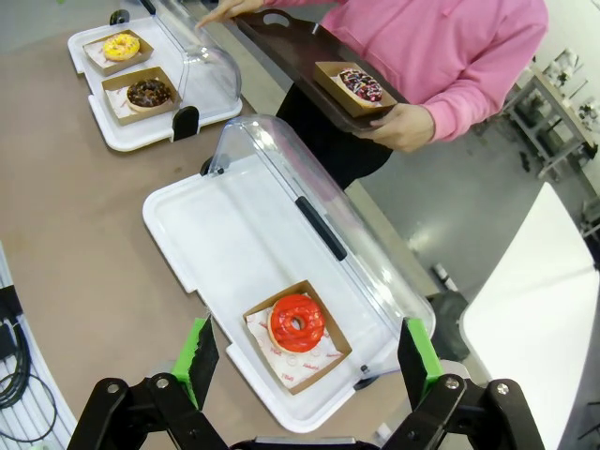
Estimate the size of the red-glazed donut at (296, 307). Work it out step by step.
Actual size ~ 9.1 cm
Edges: (296, 294), (296, 352)
Size in the image = 352 - 294 = 58 px
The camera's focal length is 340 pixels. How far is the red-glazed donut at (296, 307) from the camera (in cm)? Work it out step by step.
Distance from the camera = focal length * actual size / size in the image = 340 * 9.1 / 58 = 53.3 cm
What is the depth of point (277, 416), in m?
0.448
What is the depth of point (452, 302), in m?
1.381
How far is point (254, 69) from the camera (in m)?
2.244
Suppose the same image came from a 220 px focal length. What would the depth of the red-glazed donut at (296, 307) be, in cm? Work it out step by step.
Distance from the camera = focal length * actual size / size in the image = 220 * 9.1 / 58 = 34.5 cm
